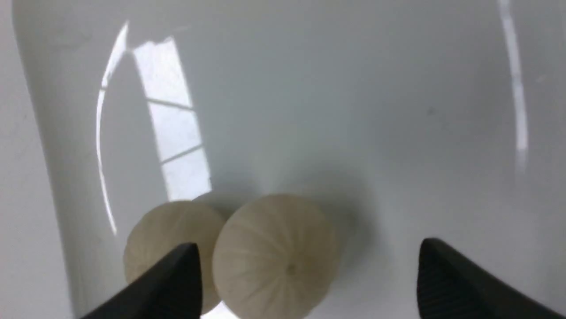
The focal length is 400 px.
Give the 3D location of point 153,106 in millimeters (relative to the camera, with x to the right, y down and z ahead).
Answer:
(-76, -33, 220)

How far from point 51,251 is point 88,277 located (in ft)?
0.119

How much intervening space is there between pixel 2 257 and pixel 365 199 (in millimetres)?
250

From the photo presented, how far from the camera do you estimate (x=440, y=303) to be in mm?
102

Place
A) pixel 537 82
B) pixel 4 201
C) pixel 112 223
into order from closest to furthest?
1. pixel 537 82
2. pixel 112 223
3. pixel 4 201

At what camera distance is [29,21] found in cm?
25.0

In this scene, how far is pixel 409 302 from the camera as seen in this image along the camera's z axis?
18.5cm

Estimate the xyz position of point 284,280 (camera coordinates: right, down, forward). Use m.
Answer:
(-0.003, 0.046, 0.163)

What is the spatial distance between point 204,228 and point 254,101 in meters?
0.067

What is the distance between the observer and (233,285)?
6.43 inches

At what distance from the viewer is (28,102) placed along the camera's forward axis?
25.4cm

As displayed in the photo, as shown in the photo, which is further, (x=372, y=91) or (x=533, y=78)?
(x=372, y=91)

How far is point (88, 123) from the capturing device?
0.771 ft

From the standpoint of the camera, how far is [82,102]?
235mm

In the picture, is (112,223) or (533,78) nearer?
(533,78)

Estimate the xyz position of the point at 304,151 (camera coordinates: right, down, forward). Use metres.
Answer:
(0.006, -0.008, 0.195)

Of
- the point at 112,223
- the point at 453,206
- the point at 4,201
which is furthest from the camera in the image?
the point at 4,201

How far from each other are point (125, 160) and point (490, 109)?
0.618ft

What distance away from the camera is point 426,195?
178 mm

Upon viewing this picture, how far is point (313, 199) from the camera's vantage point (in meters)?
0.195

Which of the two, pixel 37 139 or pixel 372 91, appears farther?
pixel 37 139

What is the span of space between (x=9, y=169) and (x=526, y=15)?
30.0 cm

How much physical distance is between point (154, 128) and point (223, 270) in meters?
0.096
